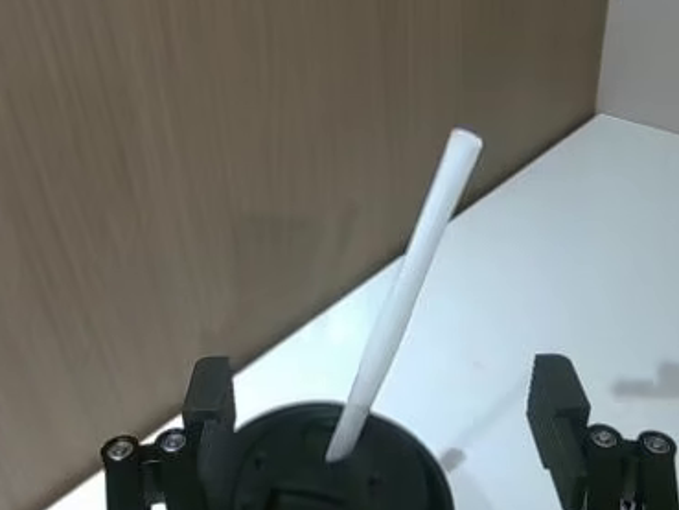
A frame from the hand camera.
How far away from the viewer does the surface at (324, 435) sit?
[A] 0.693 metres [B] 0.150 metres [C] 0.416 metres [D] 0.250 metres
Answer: D
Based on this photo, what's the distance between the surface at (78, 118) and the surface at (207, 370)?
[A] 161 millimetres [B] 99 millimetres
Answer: A
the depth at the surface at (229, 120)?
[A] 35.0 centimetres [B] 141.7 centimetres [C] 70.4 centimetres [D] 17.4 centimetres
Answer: A
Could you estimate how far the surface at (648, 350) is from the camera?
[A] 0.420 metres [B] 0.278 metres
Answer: A
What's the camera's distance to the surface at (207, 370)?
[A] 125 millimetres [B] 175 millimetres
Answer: B
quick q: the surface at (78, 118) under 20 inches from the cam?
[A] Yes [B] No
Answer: A
